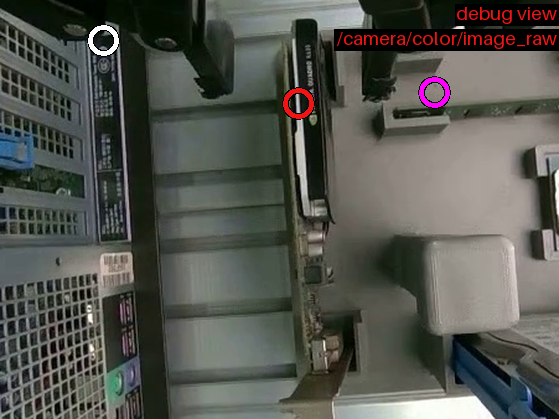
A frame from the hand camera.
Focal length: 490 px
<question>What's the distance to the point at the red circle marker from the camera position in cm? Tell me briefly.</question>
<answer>21.5cm.</answer>
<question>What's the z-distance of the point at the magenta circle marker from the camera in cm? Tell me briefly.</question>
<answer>28.1cm from the camera.</answer>
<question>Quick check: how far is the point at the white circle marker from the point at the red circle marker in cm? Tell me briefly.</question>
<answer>About 14.3cm apart.</answer>
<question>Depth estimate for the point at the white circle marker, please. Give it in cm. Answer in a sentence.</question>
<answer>The camera is 29.2cm from the point at the white circle marker.</answer>
